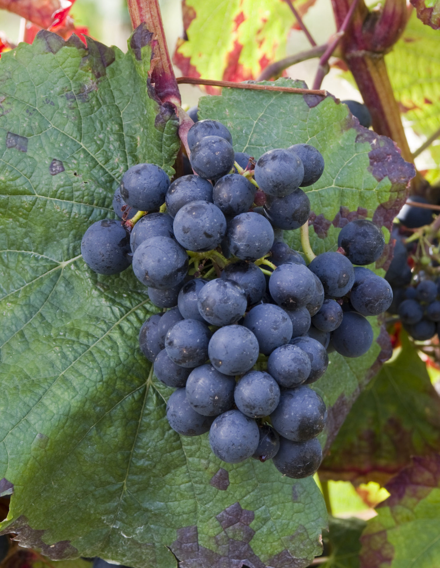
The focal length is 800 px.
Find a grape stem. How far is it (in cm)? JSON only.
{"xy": [306, 243], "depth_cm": 22.5}
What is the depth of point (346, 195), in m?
0.260
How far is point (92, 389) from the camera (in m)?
0.235
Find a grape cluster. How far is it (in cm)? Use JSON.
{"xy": [241, 296], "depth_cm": 19.2}
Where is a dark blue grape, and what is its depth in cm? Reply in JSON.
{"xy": [299, 414], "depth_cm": 19.1}
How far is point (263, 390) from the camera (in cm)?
18.7
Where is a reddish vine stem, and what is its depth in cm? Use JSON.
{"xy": [248, 85], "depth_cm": 25.2}
